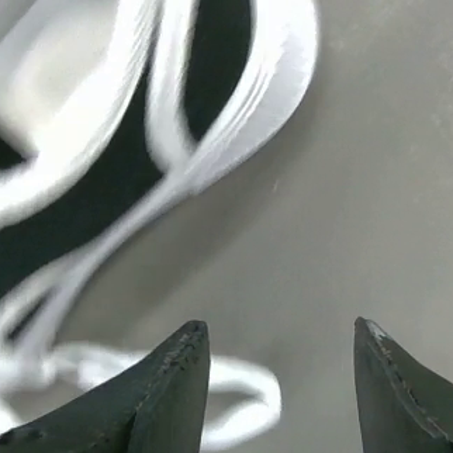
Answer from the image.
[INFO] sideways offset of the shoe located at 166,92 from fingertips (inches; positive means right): -1
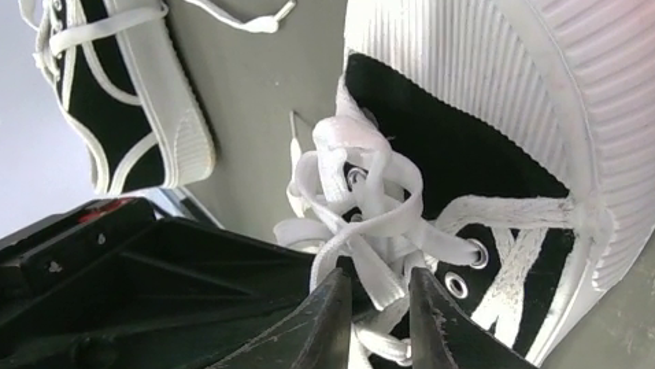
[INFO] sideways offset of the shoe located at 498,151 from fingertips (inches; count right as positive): 1
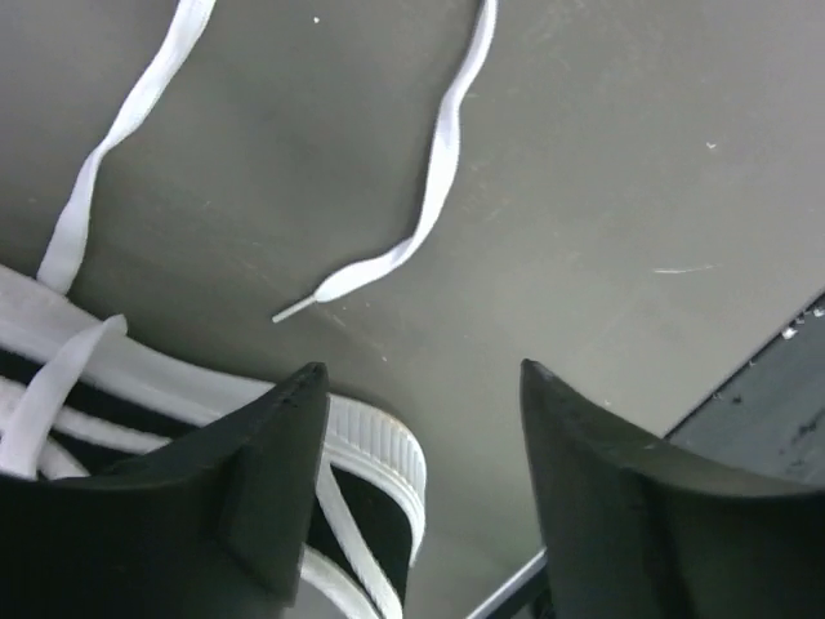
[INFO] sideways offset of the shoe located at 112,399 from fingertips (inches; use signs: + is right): -4
